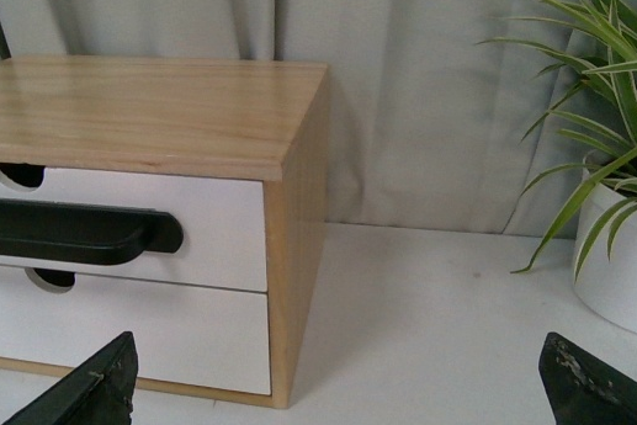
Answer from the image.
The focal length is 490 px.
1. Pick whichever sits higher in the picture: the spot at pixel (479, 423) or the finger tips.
the finger tips
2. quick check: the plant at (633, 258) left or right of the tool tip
right
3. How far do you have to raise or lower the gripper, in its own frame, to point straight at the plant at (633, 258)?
down: 0.161 m
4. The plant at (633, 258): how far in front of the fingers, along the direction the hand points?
0.281 m
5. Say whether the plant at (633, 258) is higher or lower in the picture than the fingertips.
higher
